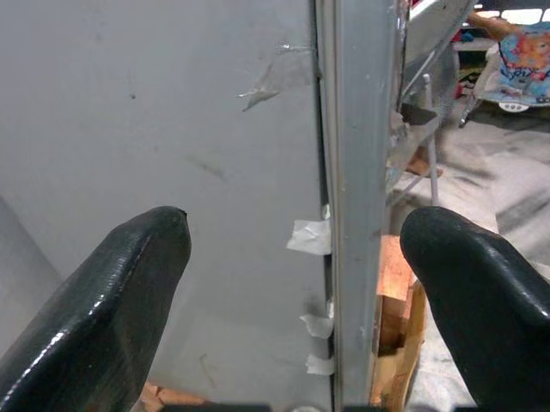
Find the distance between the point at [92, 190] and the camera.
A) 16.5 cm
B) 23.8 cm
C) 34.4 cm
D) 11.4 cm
C)
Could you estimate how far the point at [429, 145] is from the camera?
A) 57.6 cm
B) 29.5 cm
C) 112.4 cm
C)
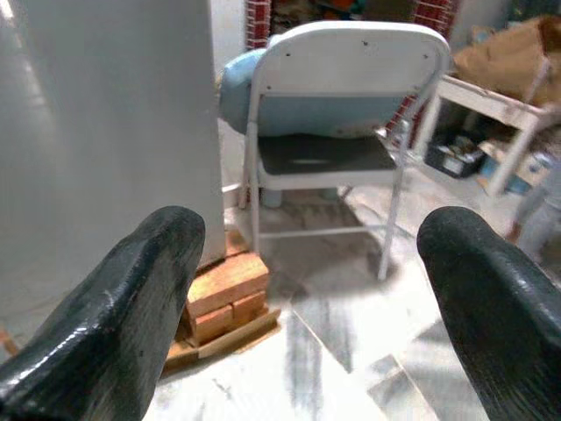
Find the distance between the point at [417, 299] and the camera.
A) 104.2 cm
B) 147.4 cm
A)
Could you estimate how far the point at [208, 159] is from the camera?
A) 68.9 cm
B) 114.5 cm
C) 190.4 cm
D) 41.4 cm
A)
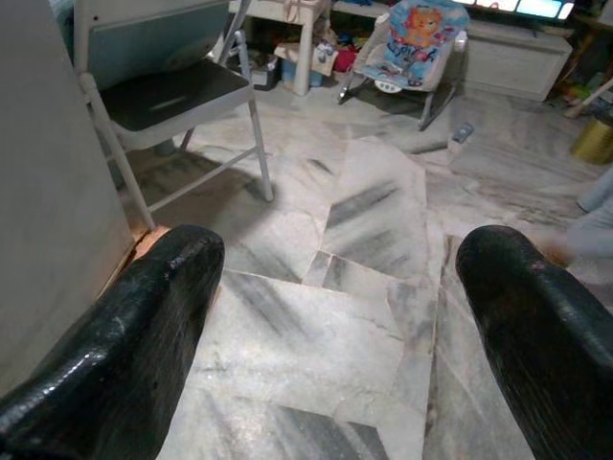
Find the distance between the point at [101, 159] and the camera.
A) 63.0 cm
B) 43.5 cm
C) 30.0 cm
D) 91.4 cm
A)
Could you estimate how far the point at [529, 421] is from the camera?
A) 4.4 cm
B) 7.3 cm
B)
